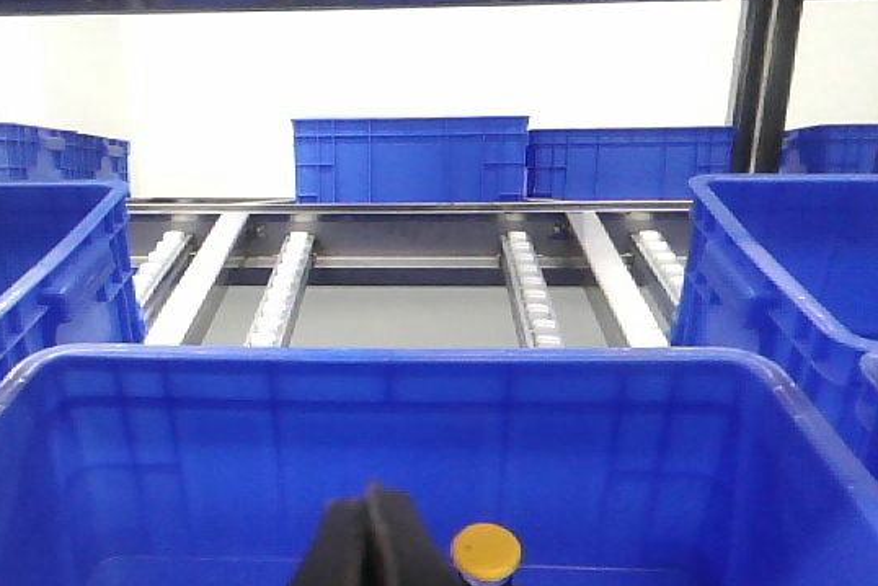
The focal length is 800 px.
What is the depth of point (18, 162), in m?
1.53
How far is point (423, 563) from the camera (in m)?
0.09
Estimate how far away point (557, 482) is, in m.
0.49
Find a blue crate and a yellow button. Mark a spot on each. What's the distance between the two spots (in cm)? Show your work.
Blue crate: pixel (108, 526), depth ≈ 53.4 cm
Yellow button: pixel (485, 549), depth ≈ 44.0 cm
Difference in the image plane ≈ 23.4 cm
Depth difference = 53.4 − 44.0 = 9.4 cm
Distance = √(difference in the image plane² + depth difference²) = √(23.4² + 9.4²) = 25.2 cm
